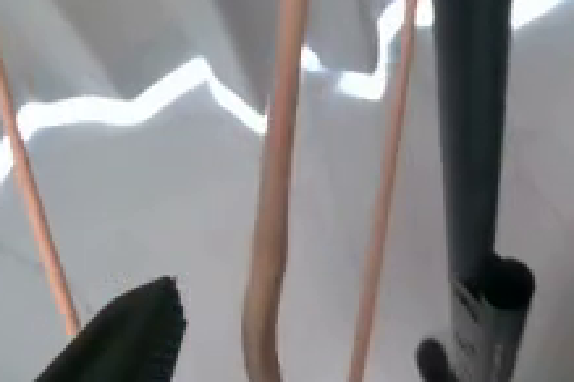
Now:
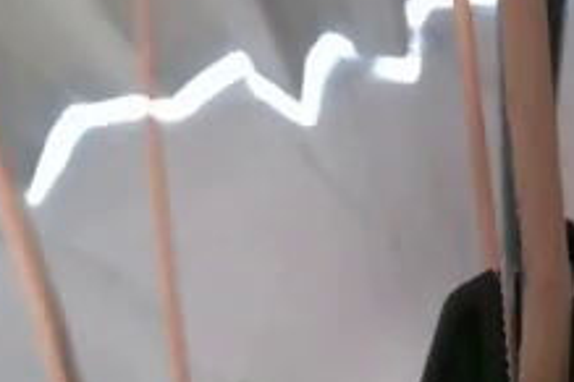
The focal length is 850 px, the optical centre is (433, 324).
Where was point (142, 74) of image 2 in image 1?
[101, 77]
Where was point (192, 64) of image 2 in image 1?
[153, 68]
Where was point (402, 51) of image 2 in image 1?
[370, 66]
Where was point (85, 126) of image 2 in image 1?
[38, 126]
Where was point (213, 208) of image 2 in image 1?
[168, 218]
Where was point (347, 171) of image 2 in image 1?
[308, 186]
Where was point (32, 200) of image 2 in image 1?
out of view
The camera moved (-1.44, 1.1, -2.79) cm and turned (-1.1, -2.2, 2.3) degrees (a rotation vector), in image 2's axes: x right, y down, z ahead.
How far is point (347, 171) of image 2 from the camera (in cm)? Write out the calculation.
Same point in image 1: (308, 186)
Lens distortion: small
Without the rotation = (308, 186) rotated by (1.1, 2.2, -2.3) degrees = (335, 174)
Parallax in x = 335 - 347 = -12 px
Pixels from centre = 335 - 433 = -98 px
Depth = (focal length × move right - pixels from centre × move ahead) / parallax = (850 × (-1.44) - (-98) × (-2.79)) / (-12) = (-1224 - 273.42) / (-12) = -1497.42 / (-12) = 124.8 cm
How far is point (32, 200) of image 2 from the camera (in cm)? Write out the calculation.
Same point in image 1: out of view, so can't triangulate
Estimated depth ≈ 125.5 cm
